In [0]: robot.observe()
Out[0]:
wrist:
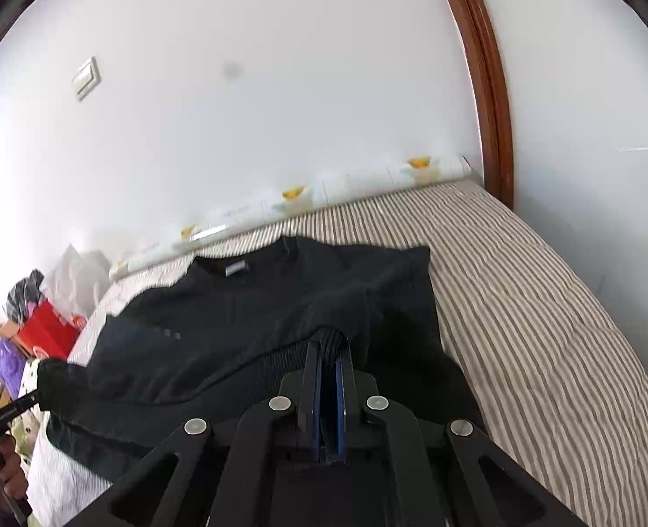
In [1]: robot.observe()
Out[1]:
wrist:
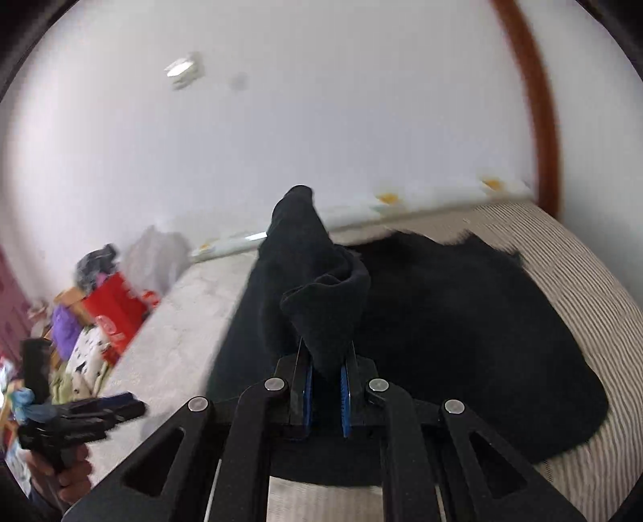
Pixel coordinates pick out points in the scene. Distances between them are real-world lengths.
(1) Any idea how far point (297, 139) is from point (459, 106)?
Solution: Just about 14 in.
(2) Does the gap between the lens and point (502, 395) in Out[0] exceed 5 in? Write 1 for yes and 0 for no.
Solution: 1
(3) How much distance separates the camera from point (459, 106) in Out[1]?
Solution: 15 in.
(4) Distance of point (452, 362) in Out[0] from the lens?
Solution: Maybe 7 in.
